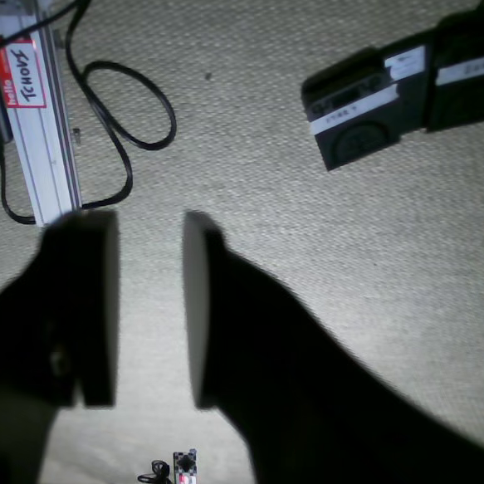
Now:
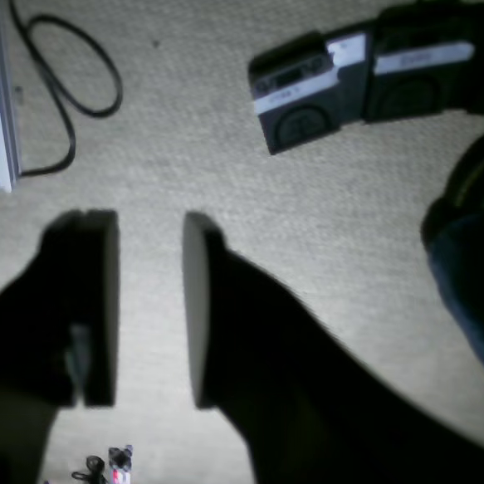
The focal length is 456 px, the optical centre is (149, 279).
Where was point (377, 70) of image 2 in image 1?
[439, 81]
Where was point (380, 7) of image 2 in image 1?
[439, 17]
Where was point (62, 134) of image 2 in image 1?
[119, 168]
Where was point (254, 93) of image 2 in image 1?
[309, 114]
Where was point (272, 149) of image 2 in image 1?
[329, 165]
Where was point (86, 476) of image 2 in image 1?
[152, 480]
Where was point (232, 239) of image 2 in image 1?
[291, 252]
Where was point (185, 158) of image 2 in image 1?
[240, 179]
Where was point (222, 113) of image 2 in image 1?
[275, 134]
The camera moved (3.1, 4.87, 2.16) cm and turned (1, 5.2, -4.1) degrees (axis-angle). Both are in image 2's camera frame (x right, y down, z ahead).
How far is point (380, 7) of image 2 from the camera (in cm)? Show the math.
In image 1: (439, 17)
Lens distortion: small
With the camera's turn undone = (439, 17) rotated by (-1, -5.2, 4.1) degrees = (398, 59)
Disparity in y = 59 - 7 = 52 px
Pixels from centre = 59 - 279 = -220 px
Depth = (focal length · move down - pixels from centre · move ahead) / disparity = (456 · 4.87 - (-220) · 2.16) / 52 = (2220.72 - (-475.2)) / 52 = 2695.92 / 52 = 51.8 cm
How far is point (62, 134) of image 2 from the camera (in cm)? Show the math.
In image 1: (119, 168)
Lens distortion: small
With the camera's turn undone = (119, 168) rotated by (-1, -5.2, 4.1) degrees = (85, 172)
Disparity in y = 172 - 134 = 38 px
Pixels from centre = 172 - 279 = -107 px
Depth = (focal length · move down - pixels from centre · move ahead) / disparity = (456 · 4.87 - (-107) · 2.16) / 38 = (2220.72 - (-231.12)) / 38 = 2451.84 / 38 = 64.5 cm
